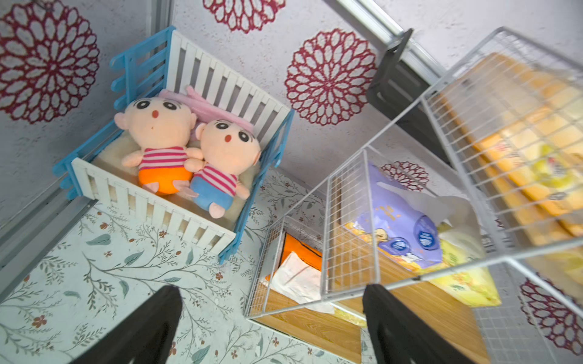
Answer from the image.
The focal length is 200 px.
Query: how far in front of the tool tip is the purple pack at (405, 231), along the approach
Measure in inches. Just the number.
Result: 5.7
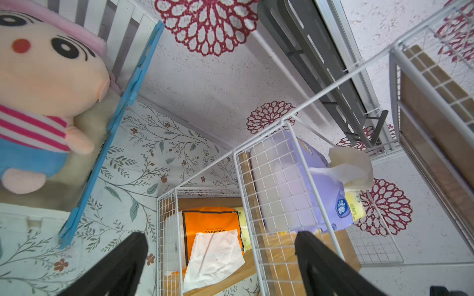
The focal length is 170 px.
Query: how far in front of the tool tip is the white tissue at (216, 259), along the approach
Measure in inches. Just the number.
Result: 4.7
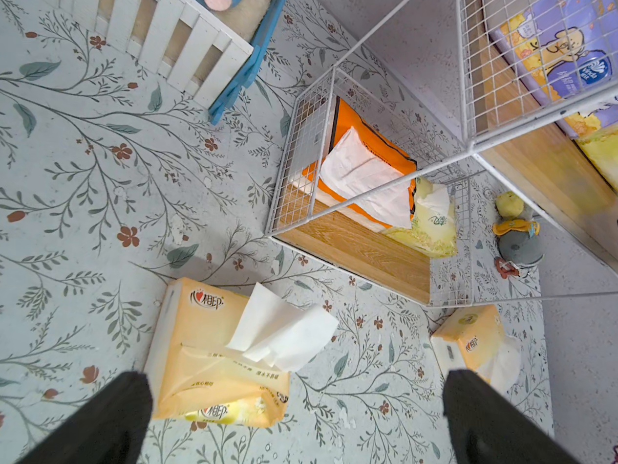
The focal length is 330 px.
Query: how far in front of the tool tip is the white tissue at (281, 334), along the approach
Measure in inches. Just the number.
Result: 5.0
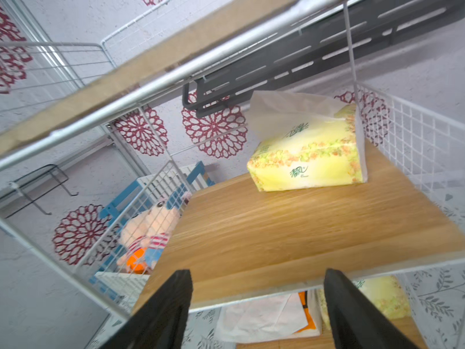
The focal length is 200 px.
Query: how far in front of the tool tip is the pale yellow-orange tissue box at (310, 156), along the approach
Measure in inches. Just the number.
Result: 4.8
